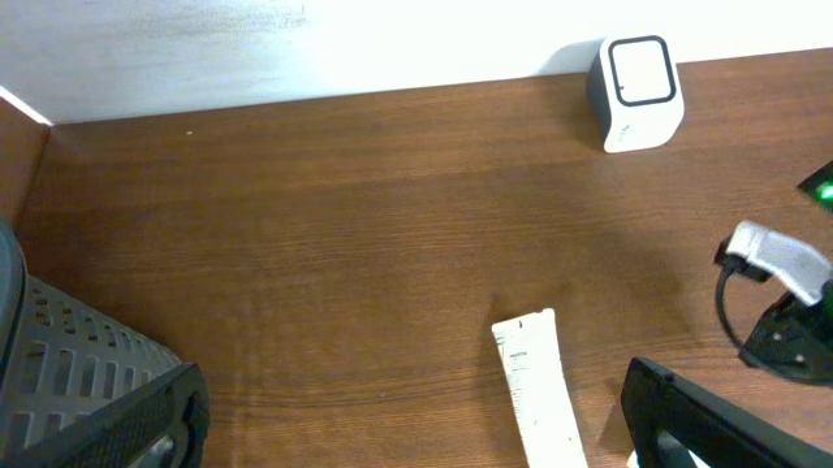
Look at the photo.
Closer to the TCP: the grey gridded bin at pixel x=80, y=359 or the white tube at pixel x=525, y=333?
the grey gridded bin
